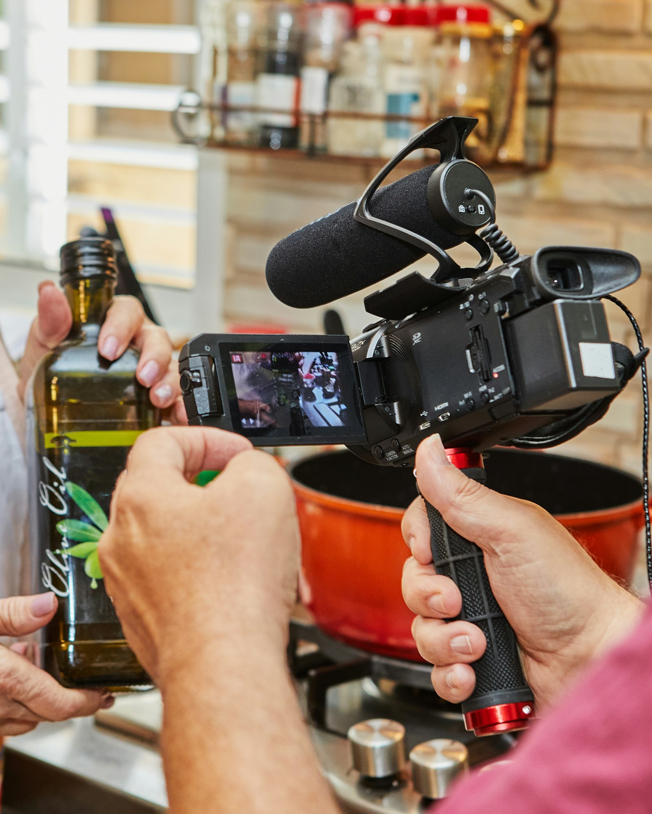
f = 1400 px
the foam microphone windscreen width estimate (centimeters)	4.2
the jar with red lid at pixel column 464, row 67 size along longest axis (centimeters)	13.3
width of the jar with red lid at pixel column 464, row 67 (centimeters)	5.5
